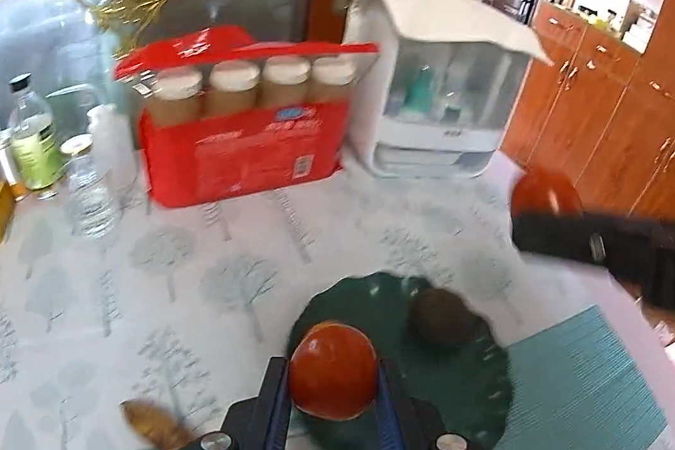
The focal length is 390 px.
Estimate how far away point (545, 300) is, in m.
0.50
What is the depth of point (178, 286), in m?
0.43
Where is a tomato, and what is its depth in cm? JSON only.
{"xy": [334, 367], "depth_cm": 10.9}
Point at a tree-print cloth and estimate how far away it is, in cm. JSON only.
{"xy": [19, 346], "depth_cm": 34.1}
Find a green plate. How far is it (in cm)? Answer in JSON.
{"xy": [468, 381], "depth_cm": 39.1}
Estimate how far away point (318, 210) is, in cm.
55.3
